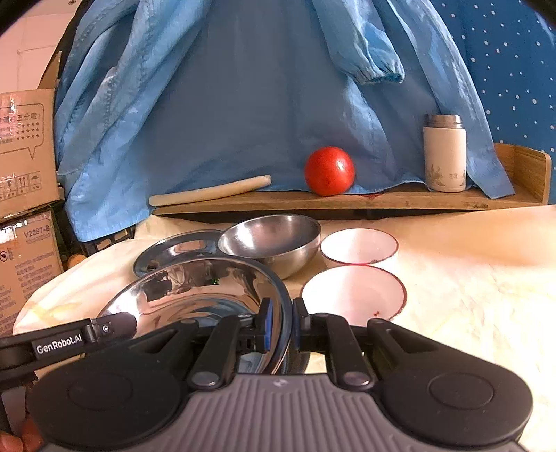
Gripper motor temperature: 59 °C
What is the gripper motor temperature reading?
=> 59 °C
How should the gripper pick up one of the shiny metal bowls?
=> Pinch it firmly by the rim and keep it level while lifting, since smooth metal can slip.
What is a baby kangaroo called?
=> A joey
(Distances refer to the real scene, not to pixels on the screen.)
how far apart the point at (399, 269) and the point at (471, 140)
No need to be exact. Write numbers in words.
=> two hundred forty-five millimetres
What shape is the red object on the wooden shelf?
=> It is round, like a ball.
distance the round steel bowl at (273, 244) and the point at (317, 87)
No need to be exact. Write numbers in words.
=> two hundred thirty-three millimetres
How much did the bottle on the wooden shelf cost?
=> I can't tell its price from the photo.
